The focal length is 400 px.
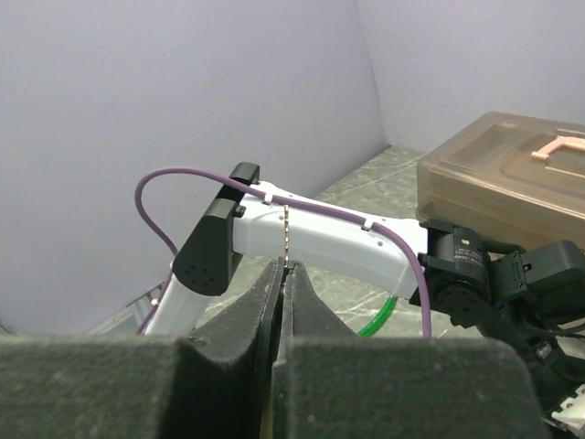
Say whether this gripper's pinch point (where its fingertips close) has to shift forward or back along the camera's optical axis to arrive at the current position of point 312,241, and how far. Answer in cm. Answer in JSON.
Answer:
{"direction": "forward", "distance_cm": 21.5}

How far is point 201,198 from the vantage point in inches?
35.59

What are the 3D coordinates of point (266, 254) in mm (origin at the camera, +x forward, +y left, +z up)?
(381, 25, -33)

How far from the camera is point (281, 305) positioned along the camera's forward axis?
100 mm

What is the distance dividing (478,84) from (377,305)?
490 mm

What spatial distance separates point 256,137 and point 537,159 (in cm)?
58.5

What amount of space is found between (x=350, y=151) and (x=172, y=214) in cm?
50.4

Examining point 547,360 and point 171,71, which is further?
point 171,71

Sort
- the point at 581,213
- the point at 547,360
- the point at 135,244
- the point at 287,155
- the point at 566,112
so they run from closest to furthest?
the point at 547,360
the point at 581,213
the point at 566,112
the point at 135,244
the point at 287,155

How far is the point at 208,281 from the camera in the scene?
40.4cm

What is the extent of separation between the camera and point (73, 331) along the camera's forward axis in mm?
854

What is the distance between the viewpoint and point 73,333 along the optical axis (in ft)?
2.81

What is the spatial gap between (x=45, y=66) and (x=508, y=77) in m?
0.82

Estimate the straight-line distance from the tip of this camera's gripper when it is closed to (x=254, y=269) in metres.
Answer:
0.73

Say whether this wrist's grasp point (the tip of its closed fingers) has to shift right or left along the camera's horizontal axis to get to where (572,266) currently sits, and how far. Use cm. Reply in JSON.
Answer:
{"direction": "right", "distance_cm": 22.9}

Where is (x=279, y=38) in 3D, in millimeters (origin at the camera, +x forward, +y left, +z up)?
(870, 29, 398)

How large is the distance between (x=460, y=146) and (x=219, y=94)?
1.644 ft

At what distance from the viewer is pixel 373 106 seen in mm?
1076

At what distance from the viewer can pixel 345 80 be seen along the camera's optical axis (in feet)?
3.28

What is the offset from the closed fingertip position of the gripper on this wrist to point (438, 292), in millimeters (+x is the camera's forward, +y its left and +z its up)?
(195, -130, -46)

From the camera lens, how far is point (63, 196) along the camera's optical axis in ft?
2.48

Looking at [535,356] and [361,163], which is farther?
[361,163]

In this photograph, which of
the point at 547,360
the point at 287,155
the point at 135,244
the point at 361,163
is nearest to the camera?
the point at 547,360

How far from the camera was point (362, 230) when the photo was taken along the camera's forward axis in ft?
1.20

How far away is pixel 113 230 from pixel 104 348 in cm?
86.8

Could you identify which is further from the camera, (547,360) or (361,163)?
(361,163)

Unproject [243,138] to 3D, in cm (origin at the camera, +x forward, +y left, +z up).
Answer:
(90.8, 11.1, 18.5)
